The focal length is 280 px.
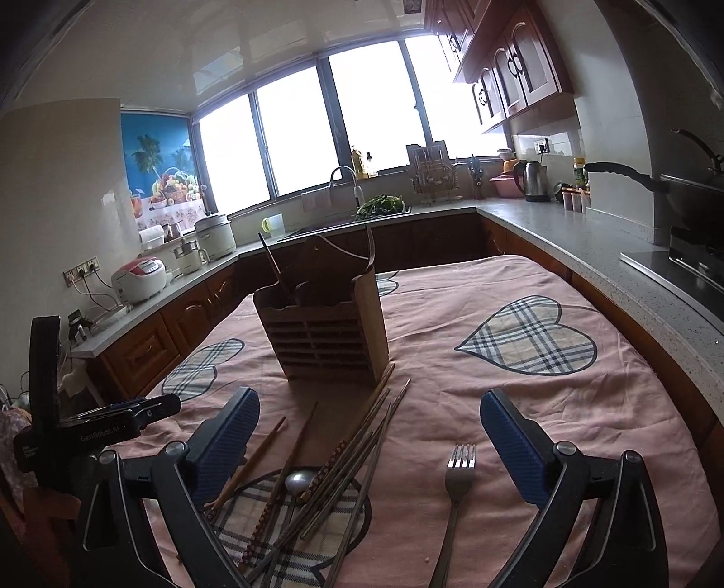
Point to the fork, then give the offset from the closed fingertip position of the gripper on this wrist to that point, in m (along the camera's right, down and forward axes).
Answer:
(457, 480), offset (0.071, 0.099, 0.056)

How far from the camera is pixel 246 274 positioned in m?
1.652

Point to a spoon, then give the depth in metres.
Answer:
[299, 482], 0.219 metres

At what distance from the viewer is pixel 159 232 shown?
58.89 inches

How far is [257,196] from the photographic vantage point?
7.124 ft

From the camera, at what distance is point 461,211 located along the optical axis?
4.252 ft

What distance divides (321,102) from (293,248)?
133.4 centimetres

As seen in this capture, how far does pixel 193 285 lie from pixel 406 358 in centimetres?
127.7

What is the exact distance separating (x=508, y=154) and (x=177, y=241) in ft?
8.146

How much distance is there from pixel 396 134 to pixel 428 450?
2.165 m

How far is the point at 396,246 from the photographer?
56.91 inches

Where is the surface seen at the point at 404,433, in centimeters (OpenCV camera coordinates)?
(3.7, 12.4, 25.8)

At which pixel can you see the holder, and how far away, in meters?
(326, 335), 0.326 meters

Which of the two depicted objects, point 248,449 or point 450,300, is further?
point 450,300

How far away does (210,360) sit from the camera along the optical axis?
48.4 centimetres

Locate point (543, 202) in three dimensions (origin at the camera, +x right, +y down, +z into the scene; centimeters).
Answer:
(90.9, -55.7, 115.7)

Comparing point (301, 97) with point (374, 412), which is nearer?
point (374, 412)

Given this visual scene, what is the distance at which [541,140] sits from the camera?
1.214m

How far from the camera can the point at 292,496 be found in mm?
208

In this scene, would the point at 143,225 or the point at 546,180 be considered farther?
the point at 143,225
